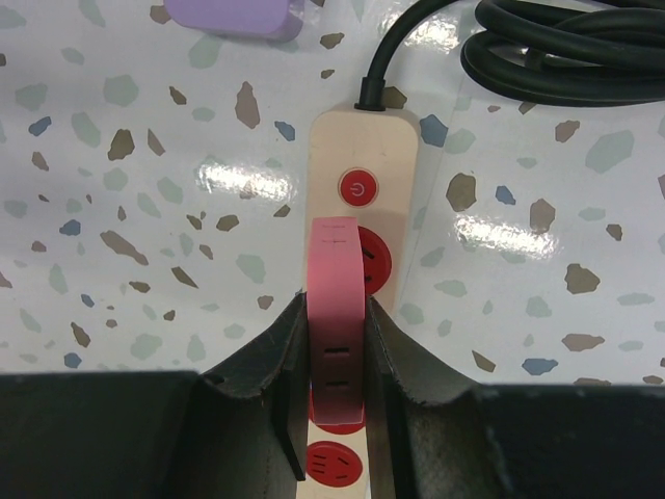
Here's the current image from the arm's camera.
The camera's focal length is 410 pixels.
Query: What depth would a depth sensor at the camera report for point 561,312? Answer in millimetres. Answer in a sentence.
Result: It's 217 mm away.
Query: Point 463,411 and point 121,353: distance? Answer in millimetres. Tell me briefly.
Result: 293 mm or so.
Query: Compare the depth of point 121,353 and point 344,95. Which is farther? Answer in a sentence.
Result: That would be point 121,353.
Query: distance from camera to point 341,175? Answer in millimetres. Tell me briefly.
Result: 174 mm from the camera.
